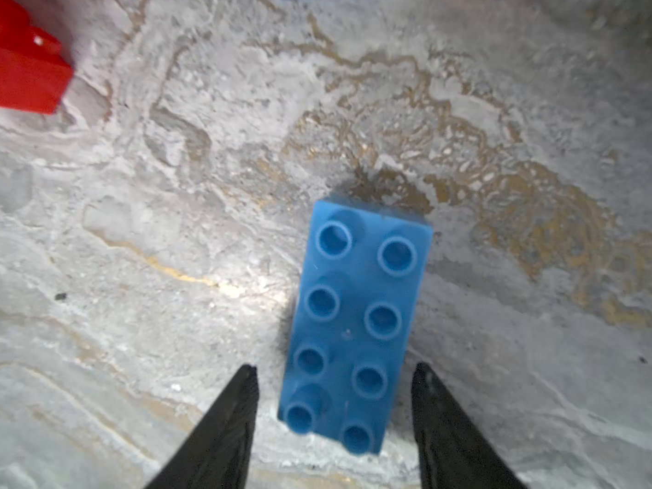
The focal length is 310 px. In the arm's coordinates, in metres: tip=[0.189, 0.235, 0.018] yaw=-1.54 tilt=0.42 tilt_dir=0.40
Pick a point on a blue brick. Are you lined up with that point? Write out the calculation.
Blue brick: at (357, 319)
Spot straight below the gripper: (338, 383)
Error right in the image: about 0.007 m
Error up in the image: about 0.024 m
Image right, in the arm's axes = (cos(yaw), sin(yaw)) = (cos(-1.54), sin(-1.54)) = (0.031, -1.000)
Image up, in the arm's axes = (-sin(yaw), cos(yaw)) = (1.000, 0.031)
Move = error right * image right + error up * image up = 0.007 * (0.031, -1.000) + 0.024 * (1.000, 0.031) = (0.024, -0.006) m
Goal = tip + move = (0.189, 0.235) + (0.024, -0.006) = (0.213, 0.229) m
Length of the move = sqrt(0.024^2 + (-0.006)^2) = 0.025 m
Lined up (within 0.02 m)? 0.025 >= 0.02, so no
